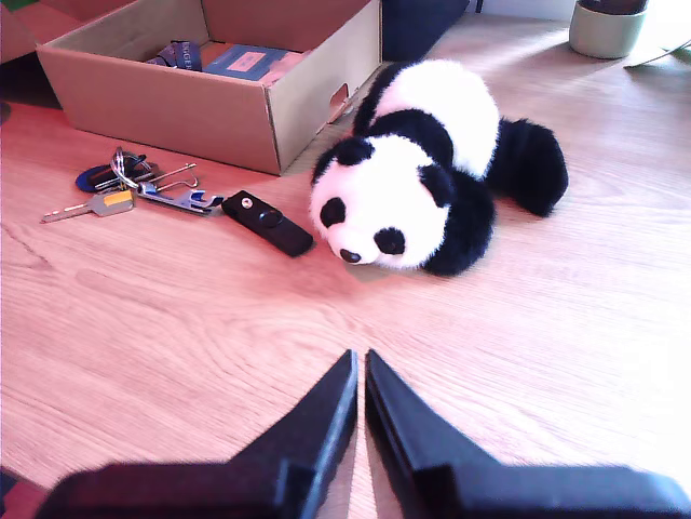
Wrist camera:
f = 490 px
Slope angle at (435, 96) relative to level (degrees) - 7 degrees
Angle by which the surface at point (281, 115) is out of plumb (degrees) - 0 degrees
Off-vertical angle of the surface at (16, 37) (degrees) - 1 degree
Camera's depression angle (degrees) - 45 degrees
